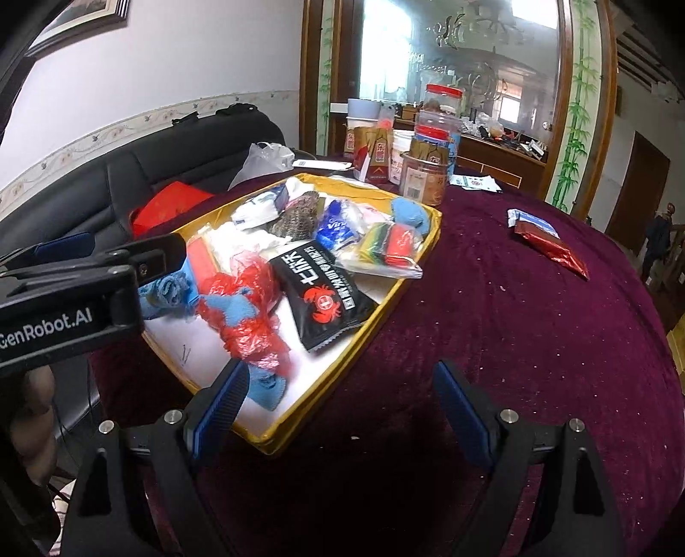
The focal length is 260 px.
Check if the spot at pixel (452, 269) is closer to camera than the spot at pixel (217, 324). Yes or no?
no

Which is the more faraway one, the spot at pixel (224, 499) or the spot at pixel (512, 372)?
spot at pixel (512, 372)

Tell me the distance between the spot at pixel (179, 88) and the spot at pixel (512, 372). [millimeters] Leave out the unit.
1659

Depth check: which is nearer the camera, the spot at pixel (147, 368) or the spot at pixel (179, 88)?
spot at pixel (147, 368)

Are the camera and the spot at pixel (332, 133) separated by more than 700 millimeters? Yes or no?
yes

